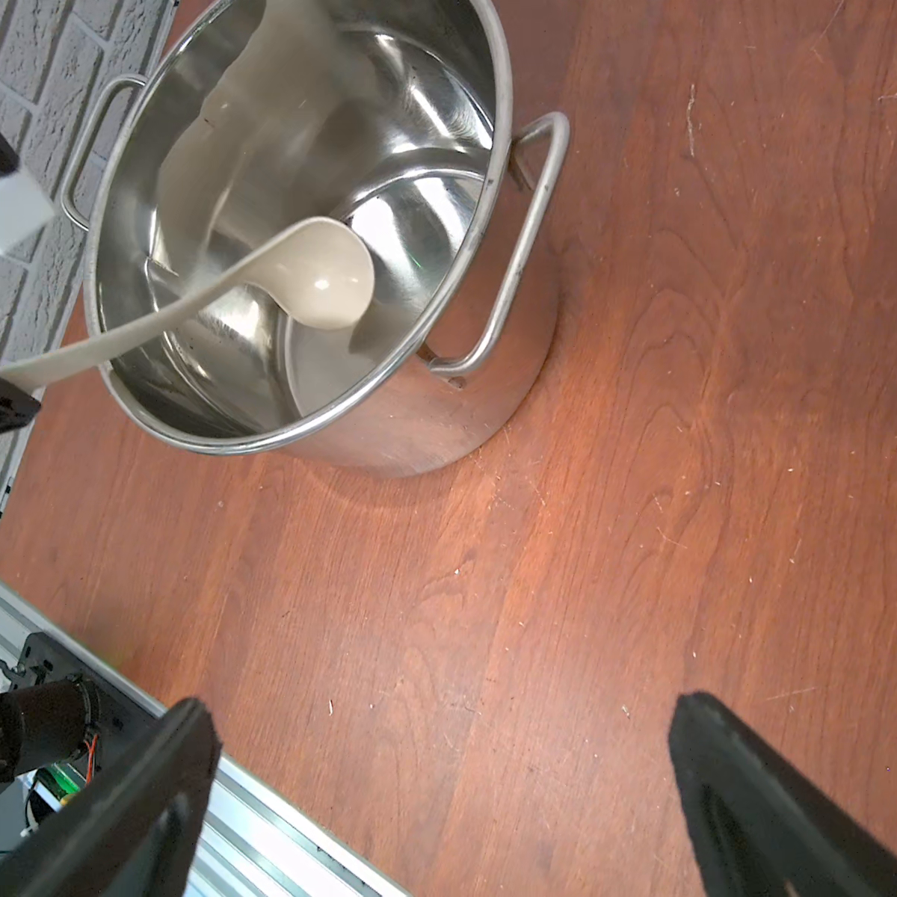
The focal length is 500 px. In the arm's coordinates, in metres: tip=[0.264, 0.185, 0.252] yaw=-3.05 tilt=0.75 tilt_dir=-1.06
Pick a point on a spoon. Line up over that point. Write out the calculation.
Spoon: at (309, 266)
Spot straight below the gripper: (589, 609)
Error right in the picture ≈ -0.163 m
Error up in the picture ≈ 0.206 m
Picture right, in the arm's axes = (cos(yaw), sin(yaw)) = (cos(-3.05), sin(-3.05)) = (-0.996, -0.091)
Picture up, in the arm's axes = (-sin(yaw), cos(yaw)) = (0.091, -0.996)
Move = error right × picture right + error up × picture up = -0.163 × (-0.996, -0.091) + 0.206 × (0.091, -0.996) = (0.181, -0.190) m
Target = tip + move = (0.264, 0.185) + (0.181, -0.190) = (0.445, -0.005) m
Distance to move = √(0.181² + (-0.190)²) = 0.262 m
Lined up to begin with (within 0.02 m)? 0.262 ≥ 0.02, so no
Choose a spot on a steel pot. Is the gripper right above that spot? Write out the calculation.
Steel pot: at (309, 107)
Spot straight below the gripper: (589, 609)
Error right in the picture ≈ -0.169 m
Error up in the picture ≈ 0.322 m
Picture right, in the arm's axes = (cos(yaw), sin(yaw)) = (cos(-3.05), sin(-3.05)) = (-0.996, -0.091)
Picture up, in the arm's axes = (-sin(yaw), cos(yaw)) = (0.091, -0.996)
Move = error right × picture right + error up × picture up = -0.169 × (-0.996, -0.091) + 0.322 × (0.091, -0.996) = (0.198, -0.305) m
Target = tip + move = (0.264, 0.185) + (0.198, -0.305) = (0.462, -0.120) m
Distance to move = √(0.198² + (-0.305)²) = 0.364 m
Lined up (within 0.02 m)? 0.364 ≥ 0.02, so no
